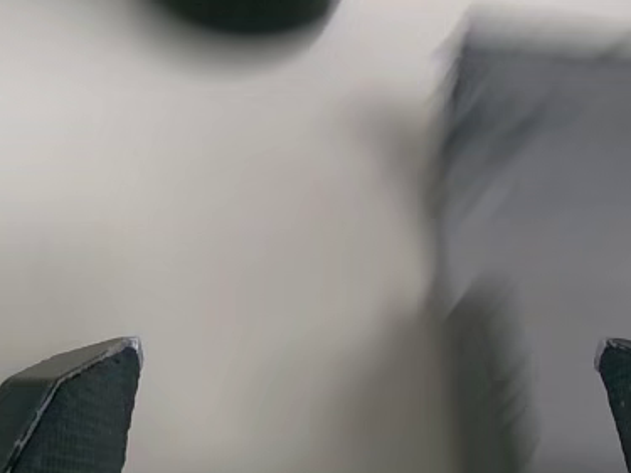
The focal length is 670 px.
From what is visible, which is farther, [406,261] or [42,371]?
[406,261]

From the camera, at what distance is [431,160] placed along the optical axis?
0.16 metres

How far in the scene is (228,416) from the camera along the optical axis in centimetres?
11.8

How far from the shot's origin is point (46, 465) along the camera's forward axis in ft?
0.22

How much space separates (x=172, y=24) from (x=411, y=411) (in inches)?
4.63

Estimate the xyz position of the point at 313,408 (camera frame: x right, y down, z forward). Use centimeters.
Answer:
(0.0, 3.2, 12.3)

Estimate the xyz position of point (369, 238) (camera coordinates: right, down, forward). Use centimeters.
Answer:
(1.2, 0.0, 14.6)

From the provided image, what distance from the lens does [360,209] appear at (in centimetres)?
15.0

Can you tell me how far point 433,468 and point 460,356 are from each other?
0.97 inches

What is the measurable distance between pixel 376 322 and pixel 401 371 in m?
0.01

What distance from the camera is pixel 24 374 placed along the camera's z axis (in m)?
0.07

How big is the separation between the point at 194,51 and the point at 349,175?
2.14 inches

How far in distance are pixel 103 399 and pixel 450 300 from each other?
80 mm

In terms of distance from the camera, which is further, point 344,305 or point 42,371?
point 344,305

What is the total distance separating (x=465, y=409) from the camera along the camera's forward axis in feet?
0.42

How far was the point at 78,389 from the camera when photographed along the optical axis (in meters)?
0.08

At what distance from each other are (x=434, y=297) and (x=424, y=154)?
0.04 m

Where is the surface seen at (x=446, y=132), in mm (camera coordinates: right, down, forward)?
(32, -25, 164)

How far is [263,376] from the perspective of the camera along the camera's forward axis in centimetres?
12.5

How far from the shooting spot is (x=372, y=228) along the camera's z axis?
0.15 metres
